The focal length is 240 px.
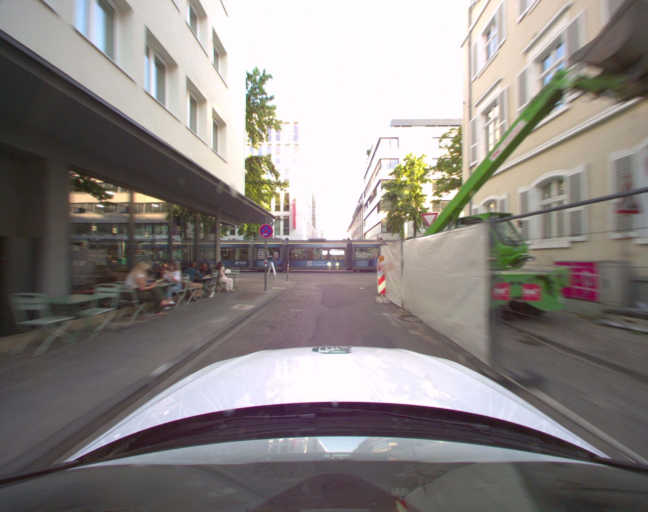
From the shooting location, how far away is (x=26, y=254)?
13.2 feet

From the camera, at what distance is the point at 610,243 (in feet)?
19.0

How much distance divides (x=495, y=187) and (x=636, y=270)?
18.4 ft

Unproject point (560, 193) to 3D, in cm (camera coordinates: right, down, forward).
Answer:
(710, -185, 741)

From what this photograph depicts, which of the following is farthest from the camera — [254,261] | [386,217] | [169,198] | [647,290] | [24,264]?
[386,217]

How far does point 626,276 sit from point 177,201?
38.6 feet

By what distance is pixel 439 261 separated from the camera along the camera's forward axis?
13.6 ft

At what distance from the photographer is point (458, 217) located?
792 cm

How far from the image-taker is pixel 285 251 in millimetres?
24808

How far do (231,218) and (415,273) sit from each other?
371 inches

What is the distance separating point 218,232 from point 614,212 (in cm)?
1177

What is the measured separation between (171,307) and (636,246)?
1065 centimetres

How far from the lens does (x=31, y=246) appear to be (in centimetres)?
407

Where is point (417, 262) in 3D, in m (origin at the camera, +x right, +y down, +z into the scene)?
(1.87, 0.16, 5.09)

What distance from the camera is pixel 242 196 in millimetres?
8958

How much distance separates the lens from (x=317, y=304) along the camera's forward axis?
7.97 metres

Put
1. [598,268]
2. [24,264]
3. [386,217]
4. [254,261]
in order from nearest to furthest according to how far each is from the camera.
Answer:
[24,264]
[598,268]
[254,261]
[386,217]

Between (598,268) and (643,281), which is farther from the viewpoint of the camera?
(598,268)

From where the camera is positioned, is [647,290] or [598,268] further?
[598,268]

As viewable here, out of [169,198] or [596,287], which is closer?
[596,287]

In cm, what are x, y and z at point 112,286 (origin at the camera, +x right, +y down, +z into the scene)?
(-510, 74, 573)

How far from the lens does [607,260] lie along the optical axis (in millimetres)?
5813

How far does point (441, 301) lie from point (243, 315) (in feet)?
15.8
